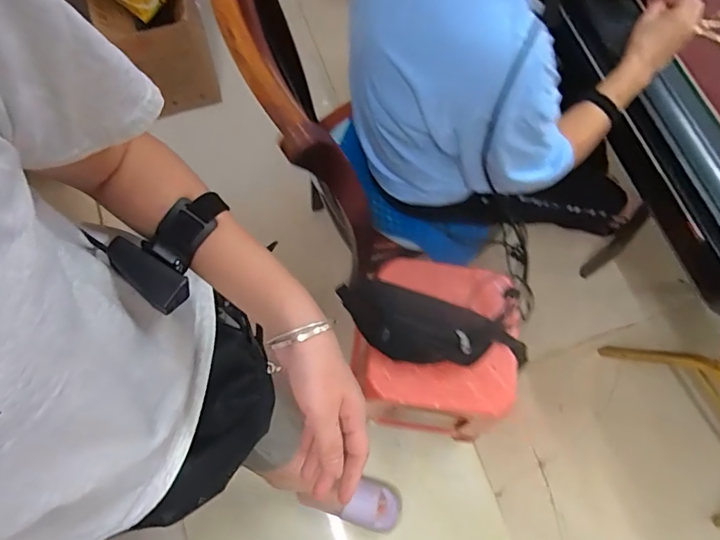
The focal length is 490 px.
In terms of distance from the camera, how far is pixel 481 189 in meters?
0.830

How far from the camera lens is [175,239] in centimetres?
39.6

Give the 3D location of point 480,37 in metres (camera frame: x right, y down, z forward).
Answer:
(0.142, -0.273, 0.573)

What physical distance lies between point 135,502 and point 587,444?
1198mm

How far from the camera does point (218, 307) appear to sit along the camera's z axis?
0.554 m

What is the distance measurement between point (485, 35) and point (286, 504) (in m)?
1.279

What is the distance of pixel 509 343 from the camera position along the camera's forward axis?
2.960 feet

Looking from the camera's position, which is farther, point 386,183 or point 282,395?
point 386,183

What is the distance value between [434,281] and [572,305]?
0.731 m

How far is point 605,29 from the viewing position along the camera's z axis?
0.882 m

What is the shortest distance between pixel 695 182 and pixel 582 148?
7.18 inches

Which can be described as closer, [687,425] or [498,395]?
[498,395]

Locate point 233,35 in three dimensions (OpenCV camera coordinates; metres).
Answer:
(-0.150, -0.278, 0.579)

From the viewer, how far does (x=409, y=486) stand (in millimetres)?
1357

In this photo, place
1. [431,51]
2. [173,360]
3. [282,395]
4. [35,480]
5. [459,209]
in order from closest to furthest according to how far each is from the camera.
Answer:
[35,480], [173,360], [431,51], [282,395], [459,209]

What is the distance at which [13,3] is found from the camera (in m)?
0.210

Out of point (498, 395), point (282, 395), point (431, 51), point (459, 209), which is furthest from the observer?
point (459, 209)

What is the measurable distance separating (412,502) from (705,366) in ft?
2.629

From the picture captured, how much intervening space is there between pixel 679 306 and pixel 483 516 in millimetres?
846

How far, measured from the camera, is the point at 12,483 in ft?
0.945

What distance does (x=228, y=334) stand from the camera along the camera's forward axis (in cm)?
52.4

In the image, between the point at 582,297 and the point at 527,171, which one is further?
the point at 582,297

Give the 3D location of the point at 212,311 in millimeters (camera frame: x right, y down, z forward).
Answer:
(-162, 45, 535)
